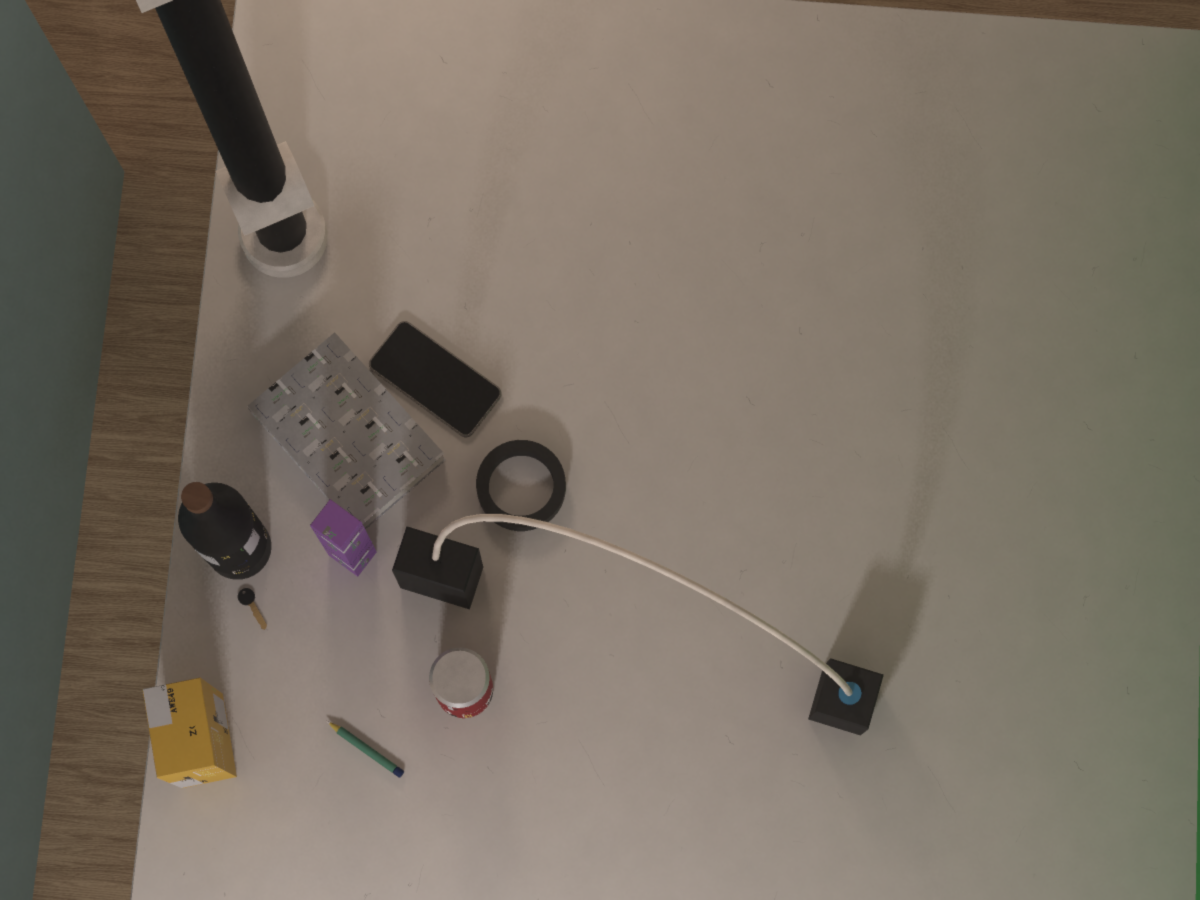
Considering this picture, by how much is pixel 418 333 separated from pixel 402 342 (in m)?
0.02

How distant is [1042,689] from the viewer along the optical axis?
2575mm

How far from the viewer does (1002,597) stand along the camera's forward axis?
259.7cm

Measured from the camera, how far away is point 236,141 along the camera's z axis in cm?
233.2

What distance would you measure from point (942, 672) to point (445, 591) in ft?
1.90

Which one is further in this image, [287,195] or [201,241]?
[201,241]

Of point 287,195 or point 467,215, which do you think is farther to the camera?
point 467,215

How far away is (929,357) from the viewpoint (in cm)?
265.9

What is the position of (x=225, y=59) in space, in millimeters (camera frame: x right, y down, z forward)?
(-364, -379, 2185)

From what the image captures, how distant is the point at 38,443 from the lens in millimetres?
3201

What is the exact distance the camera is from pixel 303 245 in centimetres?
264.4

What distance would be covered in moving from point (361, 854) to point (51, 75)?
1.24m

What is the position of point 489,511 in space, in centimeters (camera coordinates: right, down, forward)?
(-12.7, 7.1, 258.9)

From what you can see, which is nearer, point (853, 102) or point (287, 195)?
point (287, 195)

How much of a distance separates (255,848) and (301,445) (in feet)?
1.51

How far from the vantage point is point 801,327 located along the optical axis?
2665 mm

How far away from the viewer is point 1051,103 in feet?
8.96
